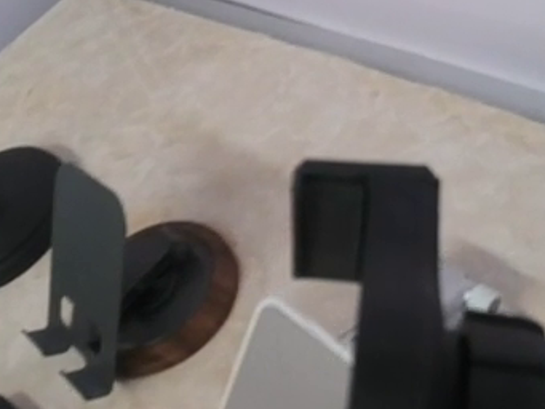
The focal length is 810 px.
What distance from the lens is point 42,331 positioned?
41.8 centimetres

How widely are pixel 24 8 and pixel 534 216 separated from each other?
0.531 metres

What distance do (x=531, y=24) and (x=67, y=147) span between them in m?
0.308

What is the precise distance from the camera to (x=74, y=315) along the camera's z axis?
0.399 m

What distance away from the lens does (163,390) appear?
15.02 inches

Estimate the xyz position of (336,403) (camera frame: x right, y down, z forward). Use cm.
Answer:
(2.2, 7.0, 28.1)

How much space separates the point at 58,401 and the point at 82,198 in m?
0.106

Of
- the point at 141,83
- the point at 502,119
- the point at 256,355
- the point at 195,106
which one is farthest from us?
the point at 141,83

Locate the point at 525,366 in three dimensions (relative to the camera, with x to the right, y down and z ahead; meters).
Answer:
(0.031, 0.020, 0.097)

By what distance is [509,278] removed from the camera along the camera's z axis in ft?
1.165

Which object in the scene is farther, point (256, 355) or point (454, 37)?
point (454, 37)

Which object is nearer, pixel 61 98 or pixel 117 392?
pixel 117 392

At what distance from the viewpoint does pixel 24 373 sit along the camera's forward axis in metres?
0.421

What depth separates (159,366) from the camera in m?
0.388

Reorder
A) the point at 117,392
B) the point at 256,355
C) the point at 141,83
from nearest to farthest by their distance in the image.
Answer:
the point at 256,355 < the point at 117,392 < the point at 141,83

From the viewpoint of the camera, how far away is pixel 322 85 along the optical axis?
0.489 meters

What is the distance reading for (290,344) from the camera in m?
0.299

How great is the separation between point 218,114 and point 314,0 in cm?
11.1

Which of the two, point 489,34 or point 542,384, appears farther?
point 489,34

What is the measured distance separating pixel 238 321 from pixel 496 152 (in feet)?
0.509

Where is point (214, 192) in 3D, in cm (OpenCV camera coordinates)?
(-3.2, -0.7, 46.0)

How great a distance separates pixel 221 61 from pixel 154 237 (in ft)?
0.552

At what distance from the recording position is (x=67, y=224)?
1.285ft
